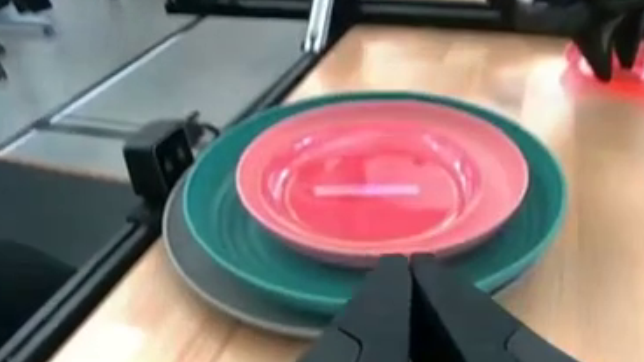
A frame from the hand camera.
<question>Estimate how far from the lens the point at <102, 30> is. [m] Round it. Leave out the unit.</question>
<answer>3.9</answer>
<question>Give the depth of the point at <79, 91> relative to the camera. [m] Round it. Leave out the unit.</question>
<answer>3.1</answer>
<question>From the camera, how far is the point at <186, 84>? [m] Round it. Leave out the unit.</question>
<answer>3.0</answer>
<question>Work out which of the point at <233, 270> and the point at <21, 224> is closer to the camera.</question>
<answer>point at <233, 270></answer>
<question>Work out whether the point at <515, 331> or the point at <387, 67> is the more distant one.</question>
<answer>point at <387, 67></answer>
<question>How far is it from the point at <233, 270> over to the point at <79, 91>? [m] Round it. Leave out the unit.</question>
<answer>3.0</answer>
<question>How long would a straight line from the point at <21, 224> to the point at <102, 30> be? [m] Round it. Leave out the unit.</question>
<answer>2.2</answer>
